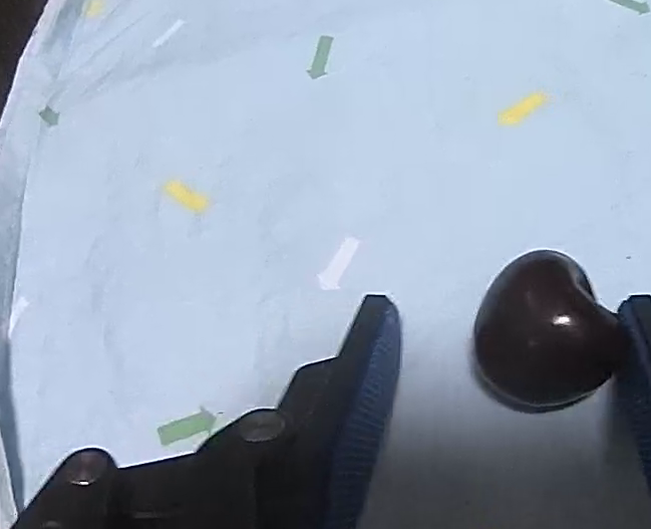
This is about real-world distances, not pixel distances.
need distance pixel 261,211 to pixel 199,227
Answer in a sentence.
The distance separating pixel 261,211 and pixel 199,227 is roughly 1.8 cm.

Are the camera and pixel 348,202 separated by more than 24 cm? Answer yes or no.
no

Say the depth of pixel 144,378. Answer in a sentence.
In this image, the depth of pixel 144,378 is roughly 14.3 cm.

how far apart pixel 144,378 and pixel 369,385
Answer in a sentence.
As the crow flies, pixel 144,378 to pixel 369,385 is 6.3 cm.

